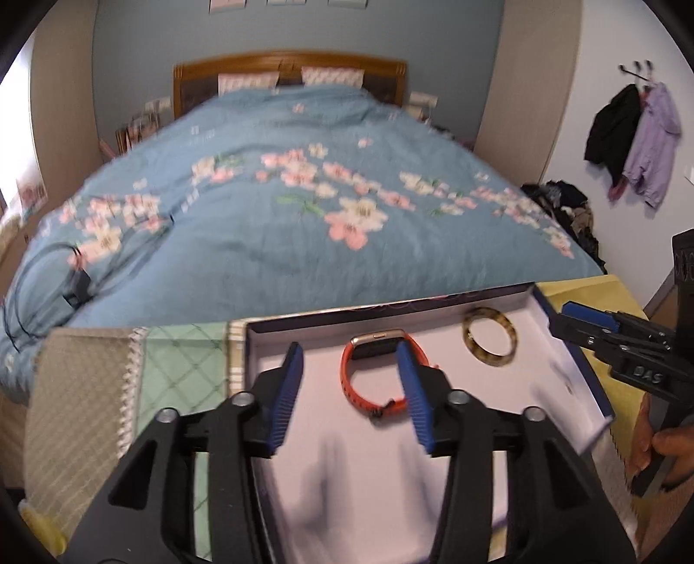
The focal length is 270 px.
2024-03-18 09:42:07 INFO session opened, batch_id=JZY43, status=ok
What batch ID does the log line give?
The batch ID is JZY43.
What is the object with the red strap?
It looks like a wrist-worn fitness band or smartwatch.
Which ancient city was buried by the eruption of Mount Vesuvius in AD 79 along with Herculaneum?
Pompeii was buried by that eruption.
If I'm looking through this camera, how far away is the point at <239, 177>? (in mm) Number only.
487
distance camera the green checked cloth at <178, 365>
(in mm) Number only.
172
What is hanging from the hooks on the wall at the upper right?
Dark and light purple clothes are hanging there.
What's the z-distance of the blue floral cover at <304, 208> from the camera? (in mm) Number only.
430
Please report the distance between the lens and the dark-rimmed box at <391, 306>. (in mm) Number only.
205
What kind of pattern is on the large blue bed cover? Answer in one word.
Floral
